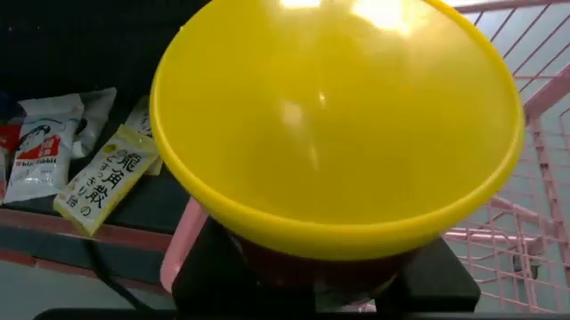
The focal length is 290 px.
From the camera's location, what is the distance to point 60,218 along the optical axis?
1.686ft

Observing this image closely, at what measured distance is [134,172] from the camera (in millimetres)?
504

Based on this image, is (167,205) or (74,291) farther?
(74,291)

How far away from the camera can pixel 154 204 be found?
488 millimetres

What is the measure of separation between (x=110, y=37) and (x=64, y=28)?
3.55 inches

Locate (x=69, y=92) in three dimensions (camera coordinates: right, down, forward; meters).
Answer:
(-0.511, -0.163, 0.697)

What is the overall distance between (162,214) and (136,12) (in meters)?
0.333

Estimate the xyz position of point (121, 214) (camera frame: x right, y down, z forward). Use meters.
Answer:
(-0.270, 0.091, 0.488)

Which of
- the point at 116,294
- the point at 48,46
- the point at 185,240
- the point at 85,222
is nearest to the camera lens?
the point at 185,240

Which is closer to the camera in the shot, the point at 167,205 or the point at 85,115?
the point at 167,205

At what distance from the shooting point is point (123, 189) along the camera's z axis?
0.489m

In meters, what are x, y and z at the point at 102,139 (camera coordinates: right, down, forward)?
(-0.373, -0.044, 0.603)

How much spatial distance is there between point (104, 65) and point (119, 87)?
0.192 feet

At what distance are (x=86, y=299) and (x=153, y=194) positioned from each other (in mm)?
698

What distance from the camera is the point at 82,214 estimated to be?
0.477 meters

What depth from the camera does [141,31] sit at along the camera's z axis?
501mm

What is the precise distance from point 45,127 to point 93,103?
0.098 metres

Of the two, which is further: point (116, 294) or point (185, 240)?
point (116, 294)

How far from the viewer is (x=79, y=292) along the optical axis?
93.8 cm

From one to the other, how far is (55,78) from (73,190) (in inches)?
12.91

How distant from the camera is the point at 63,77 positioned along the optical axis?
0.657m

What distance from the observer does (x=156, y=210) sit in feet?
1.582

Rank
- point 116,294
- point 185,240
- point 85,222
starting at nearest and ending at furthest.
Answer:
1. point 185,240
2. point 85,222
3. point 116,294
